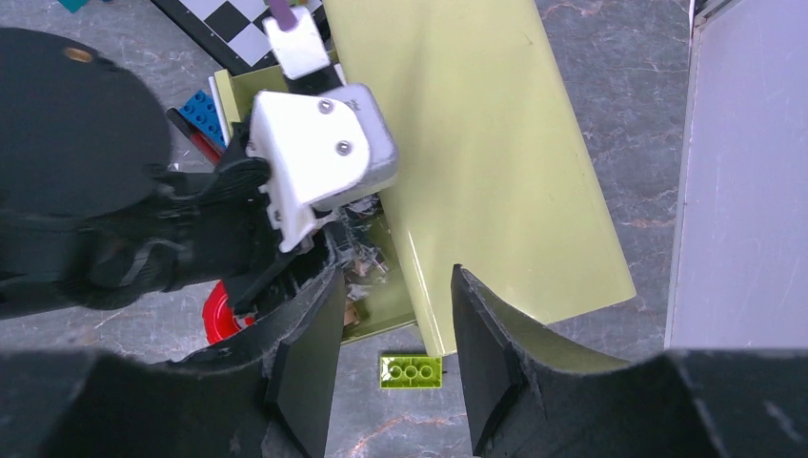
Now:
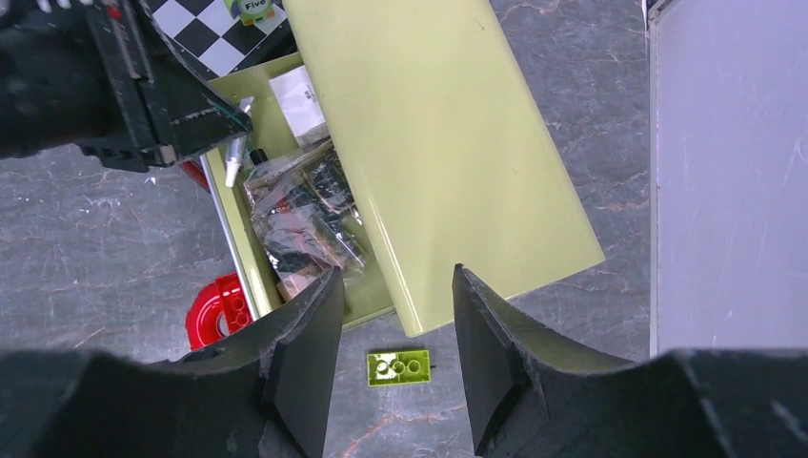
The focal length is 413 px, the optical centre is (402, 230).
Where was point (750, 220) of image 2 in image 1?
[781, 252]
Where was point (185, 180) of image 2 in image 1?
[207, 168]
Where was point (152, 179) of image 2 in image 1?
[176, 165]
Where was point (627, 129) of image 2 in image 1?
[660, 143]
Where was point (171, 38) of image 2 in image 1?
[202, 21]
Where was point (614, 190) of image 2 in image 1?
[640, 206]
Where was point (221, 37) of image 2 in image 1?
[252, 23]
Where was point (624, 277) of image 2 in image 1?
[643, 295]
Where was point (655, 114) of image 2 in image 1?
[690, 130]
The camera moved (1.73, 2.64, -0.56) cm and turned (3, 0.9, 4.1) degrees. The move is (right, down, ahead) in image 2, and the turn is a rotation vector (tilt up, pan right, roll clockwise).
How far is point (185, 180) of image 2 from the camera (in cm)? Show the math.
In image 1: (207, 168)
Lens distortion: small
Corrected for the turn = (207, 168) rotated by (-3, -0.9, -4.1) degrees = (197, 204)
Disparity in y = 204 - 180 = 24 px
Pixels from centre = 204 - 230 = -26 px
Depth = (focal length × move down - pixels from centre × move ahead) / disparity = (413 × 2.64 - (-26) × (-0.56)) / 24 = (1090.32 - 14.56) / 24 = 1075.76 / 24 = 44.8 cm
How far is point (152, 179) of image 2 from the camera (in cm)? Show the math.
In image 1: (176, 165)
Lens distortion: small
Corrected for the turn = (176, 165) rotated by (-3, -0.9, -4.1) degrees = (166, 203)
Disparity in y = 203 - 179 = 24 px
Pixels from centre = 203 - 230 = -27 px
Depth = (focal length × move down - pixels from centre × move ahead) / disparity = (413 × 2.64 - (-27) × (-0.56)) / 24 = (1090.32 - 15.12) / 24 = 1075.2 / 24 = 44.8 cm
